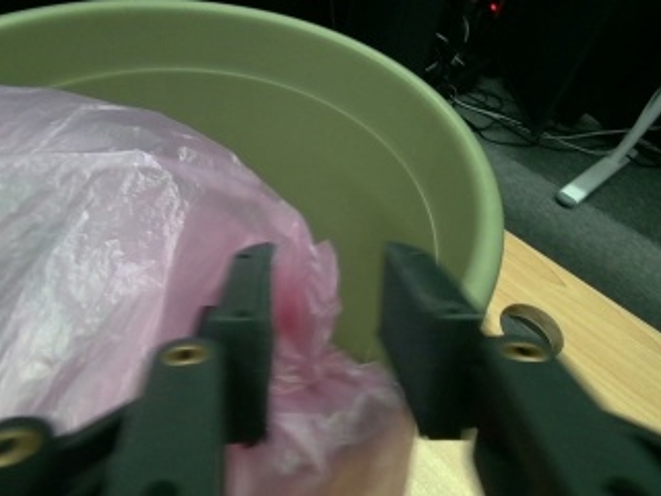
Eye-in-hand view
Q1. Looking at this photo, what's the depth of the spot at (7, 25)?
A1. I'd say 174 mm.

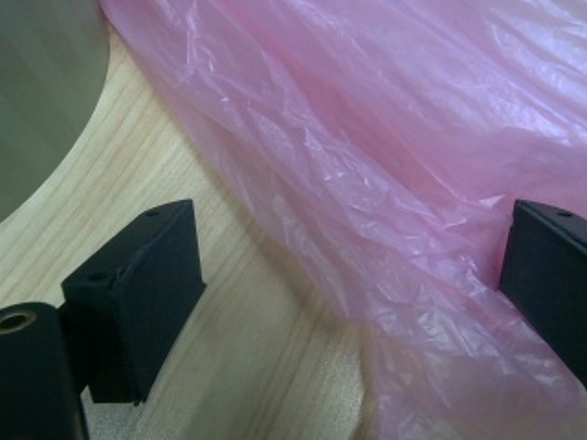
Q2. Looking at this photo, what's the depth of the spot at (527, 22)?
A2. I'd say 139 mm.

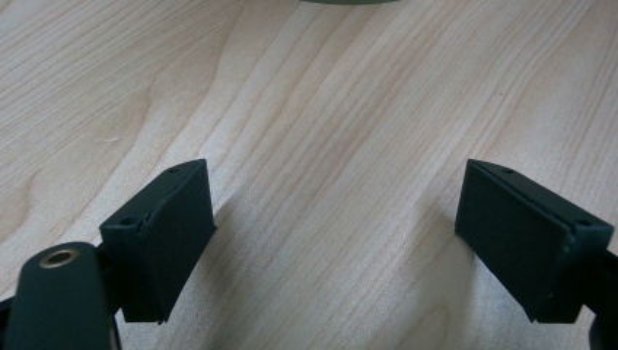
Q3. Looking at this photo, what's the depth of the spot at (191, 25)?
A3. I'd say 143 mm.

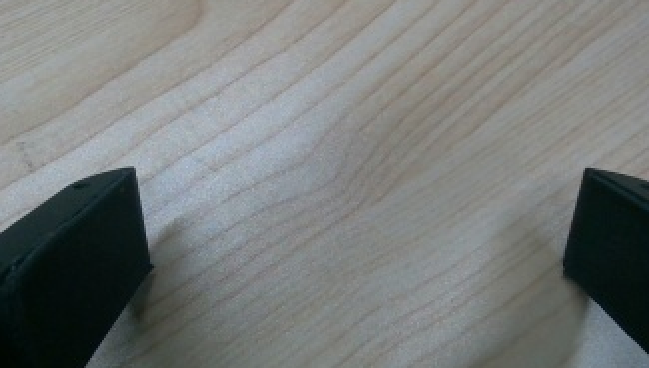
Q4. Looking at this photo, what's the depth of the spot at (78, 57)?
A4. I'd say 122 mm.

